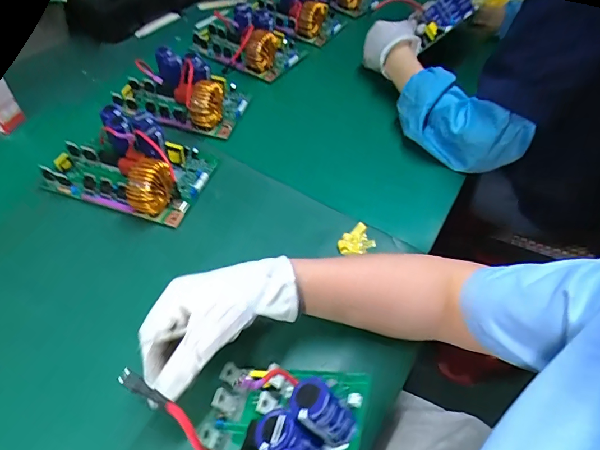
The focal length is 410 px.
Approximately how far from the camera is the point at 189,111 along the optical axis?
24.04 inches

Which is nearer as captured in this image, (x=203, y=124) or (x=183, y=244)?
(x=183, y=244)

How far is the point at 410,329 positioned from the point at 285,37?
60.4cm

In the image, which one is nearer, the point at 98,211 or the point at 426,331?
the point at 426,331

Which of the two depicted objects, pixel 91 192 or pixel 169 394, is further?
pixel 91 192

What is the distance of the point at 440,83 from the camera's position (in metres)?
0.628

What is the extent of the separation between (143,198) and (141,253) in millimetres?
78

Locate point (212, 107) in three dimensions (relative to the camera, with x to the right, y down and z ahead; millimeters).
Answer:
(-128, -173, 606)

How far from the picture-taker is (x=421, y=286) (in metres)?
0.409

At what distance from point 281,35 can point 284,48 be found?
2.7 cm

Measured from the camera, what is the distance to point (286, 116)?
2.697ft

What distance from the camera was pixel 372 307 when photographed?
41.1 centimetres

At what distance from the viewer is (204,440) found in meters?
0.340

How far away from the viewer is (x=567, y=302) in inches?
11.89

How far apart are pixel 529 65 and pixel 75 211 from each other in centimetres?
64.4

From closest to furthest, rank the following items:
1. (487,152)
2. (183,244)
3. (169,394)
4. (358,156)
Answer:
(169,394)
(183,244)
(487,152)
(358,156)

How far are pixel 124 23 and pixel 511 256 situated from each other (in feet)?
2.924

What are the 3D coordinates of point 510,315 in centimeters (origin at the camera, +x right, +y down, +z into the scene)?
(17.4, 7.5, 34.2)

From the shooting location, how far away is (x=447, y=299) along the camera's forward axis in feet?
1.347

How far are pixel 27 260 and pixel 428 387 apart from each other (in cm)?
59.7

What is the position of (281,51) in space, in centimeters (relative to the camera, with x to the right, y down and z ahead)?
(-3.5, -32.2, 76.4)

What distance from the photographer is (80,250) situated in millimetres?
522

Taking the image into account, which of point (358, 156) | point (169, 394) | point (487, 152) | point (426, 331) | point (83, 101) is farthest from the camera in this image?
point (358, 156)
